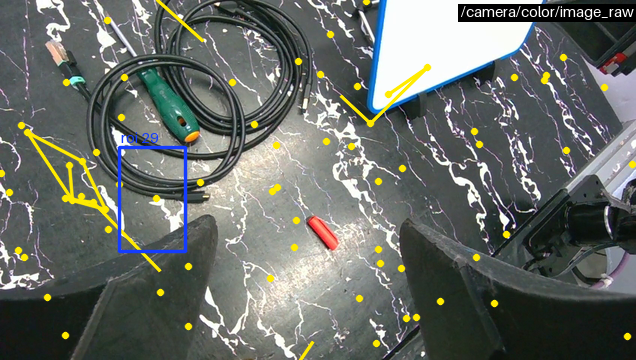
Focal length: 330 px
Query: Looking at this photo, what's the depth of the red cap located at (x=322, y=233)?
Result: 35.6 cm, roughly.
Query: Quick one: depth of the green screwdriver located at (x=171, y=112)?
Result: 31.2 cm, roughly.
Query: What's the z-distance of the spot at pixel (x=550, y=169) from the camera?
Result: 49.9 cm.
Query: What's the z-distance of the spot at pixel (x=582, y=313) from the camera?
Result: Estimated at 4.9 cm.
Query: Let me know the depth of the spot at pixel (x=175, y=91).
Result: About 33.5 cm.
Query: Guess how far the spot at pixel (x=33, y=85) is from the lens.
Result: Approximately 30.0 cm.
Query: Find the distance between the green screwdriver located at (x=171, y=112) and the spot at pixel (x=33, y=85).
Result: roughly 12.8 cm
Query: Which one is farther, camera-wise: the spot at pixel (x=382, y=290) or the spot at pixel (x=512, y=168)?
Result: The more distant is the spot at pixel (x=512, y=168).
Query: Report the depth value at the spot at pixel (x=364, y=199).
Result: That's 38.8 cm.
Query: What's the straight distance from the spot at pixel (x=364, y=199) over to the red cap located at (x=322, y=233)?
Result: Roughly 7.1 cm.
